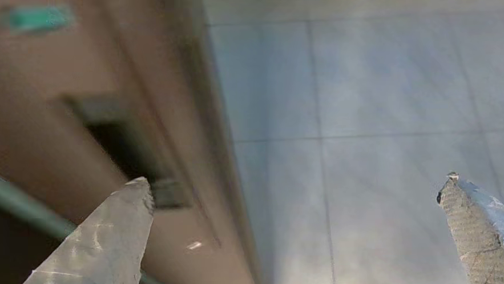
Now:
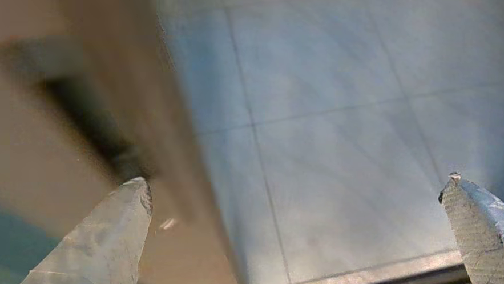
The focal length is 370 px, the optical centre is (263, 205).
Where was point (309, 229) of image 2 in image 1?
[362, 250]
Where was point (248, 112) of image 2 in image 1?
[316, 125]
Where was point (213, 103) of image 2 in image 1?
[283, 111]
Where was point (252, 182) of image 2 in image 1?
[311, 194]
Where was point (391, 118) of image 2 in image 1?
[463, 150]
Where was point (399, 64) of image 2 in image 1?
[478, 96]
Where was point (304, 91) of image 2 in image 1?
[375, 111]
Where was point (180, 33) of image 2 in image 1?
[260, 40]
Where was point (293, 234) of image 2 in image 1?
[345, 252]
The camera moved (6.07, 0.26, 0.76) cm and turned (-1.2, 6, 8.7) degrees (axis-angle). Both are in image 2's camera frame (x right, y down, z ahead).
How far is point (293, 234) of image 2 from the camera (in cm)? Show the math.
Match in image 1: (345, 252)
Lens distortion: small
With the camera's turn undone = (345, 252) rotated by (1.2, -6, -8.7) degrees = (311, 234)
Parallax in x = 311 - 293 = 18 px
Pixels from centre = 311 - 263 = 48 px
Depth = (focal length × move right - pixels from centre × move ahead) / parallax = (370 × 6.07 - 48 × 0.76) / 18 = (2245.9 - 36.48) / 18 = 2209.42 / 18 = 122.7 cm
